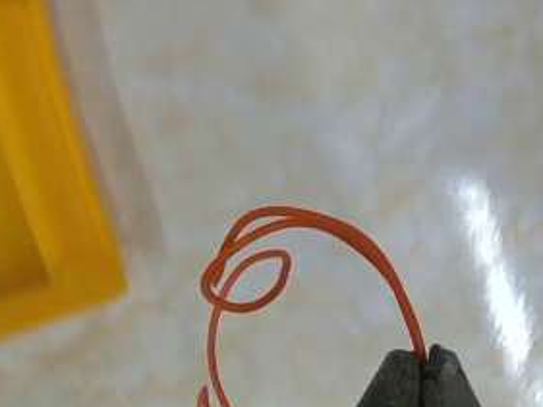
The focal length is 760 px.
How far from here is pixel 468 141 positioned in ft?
1.025

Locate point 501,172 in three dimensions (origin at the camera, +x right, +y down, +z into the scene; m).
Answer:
(0.097, -0.014, 0.312)

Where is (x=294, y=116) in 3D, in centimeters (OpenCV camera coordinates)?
(1.0, -3.4, 30.9)

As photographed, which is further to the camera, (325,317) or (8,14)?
(325,317)

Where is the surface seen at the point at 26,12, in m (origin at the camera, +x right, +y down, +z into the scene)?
(-0.078, -0.061, 0.271)

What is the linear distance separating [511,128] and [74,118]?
0.171 metres

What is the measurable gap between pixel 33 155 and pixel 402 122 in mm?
139

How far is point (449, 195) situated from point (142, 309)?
131 mm

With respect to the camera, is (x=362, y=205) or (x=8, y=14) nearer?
(x=8, y=14)

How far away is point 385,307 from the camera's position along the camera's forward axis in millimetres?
307

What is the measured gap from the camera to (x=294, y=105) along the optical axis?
30.9 cm

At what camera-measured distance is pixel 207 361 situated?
0.302 meters

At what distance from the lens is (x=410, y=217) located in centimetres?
30.9

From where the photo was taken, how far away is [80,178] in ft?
0.888

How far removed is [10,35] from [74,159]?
0.139 ft

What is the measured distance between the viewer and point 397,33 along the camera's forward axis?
313mm

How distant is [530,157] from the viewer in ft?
1.029

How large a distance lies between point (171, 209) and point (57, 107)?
5.7cm

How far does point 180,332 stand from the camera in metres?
0.302

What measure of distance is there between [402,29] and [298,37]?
43 mm

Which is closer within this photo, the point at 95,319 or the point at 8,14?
the point at 8,14
